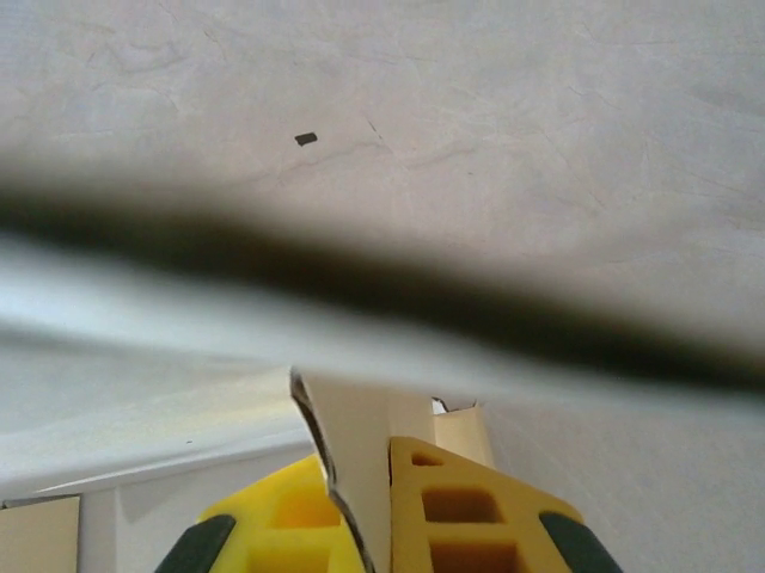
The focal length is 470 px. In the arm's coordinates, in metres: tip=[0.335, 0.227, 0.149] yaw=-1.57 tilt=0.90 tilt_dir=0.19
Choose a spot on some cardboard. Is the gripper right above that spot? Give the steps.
Cardboard: pixel (347, 436)
Going straight down, the gripper lands at: (384, 464)
Gap right in the image ≈ 0.000 m
Gap up in the image ≈ 0.002 m
Image right, in the arm's axes = (cos(yaw), sin(yaw)) = (cos(-1.57), sin(-1.57)) = (0.001, -1.000)
Image up, in the arm's axes = (-sin(yaw), cos(yaw)) = (1.000, 0.001)
Move = gap right × image right + gap up × image up = 0.000 × (0.001, -1.000) + 0.002 × (1.000, 0.001) = (0.002, 0.000) m
New position = tip + move = (0.335, 0.227) + (0.002, 0.000) = (0.337, 0.227) m
Length of the move = √(0.002² + 0.000²) = 0.002 m
Lined up (within 0.02 m)? 0.002 < 0.02, so yes
